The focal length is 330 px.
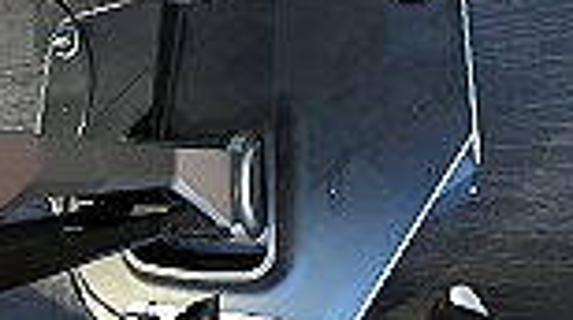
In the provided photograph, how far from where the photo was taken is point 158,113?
480mm

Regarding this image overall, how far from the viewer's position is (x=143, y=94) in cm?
48.1

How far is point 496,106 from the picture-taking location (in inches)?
24.42

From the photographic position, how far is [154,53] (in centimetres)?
48.9

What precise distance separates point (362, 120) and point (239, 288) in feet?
0.823

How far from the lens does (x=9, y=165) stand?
0.144m

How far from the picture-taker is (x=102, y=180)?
0.628 feet

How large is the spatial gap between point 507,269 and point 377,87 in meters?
0.461

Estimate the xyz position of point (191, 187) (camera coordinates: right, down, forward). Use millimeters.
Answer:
(-80, 24, 269)

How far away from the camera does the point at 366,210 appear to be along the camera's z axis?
0.377 m

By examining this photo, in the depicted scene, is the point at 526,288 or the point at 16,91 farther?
the point at 16,91

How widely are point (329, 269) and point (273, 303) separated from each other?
0.255 feet

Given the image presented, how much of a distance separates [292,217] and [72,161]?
10.25 inches

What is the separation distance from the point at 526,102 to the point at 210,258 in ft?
2.004

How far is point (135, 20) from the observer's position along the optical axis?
0.509 metres

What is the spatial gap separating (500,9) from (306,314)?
614 mm

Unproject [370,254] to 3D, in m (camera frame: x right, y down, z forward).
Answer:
(0.093, 0.106, 0.369)

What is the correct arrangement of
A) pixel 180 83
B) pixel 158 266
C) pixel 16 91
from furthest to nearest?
pixel 16 91
pixel 180 83
pixel 158 266

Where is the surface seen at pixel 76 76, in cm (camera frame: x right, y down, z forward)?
(-34.9, -13.9, 51.9)

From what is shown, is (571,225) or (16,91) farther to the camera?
(16,91)

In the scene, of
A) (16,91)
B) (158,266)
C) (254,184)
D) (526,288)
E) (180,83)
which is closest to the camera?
(254,184)

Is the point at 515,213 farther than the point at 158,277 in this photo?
Yes

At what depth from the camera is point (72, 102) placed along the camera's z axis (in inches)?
20.24
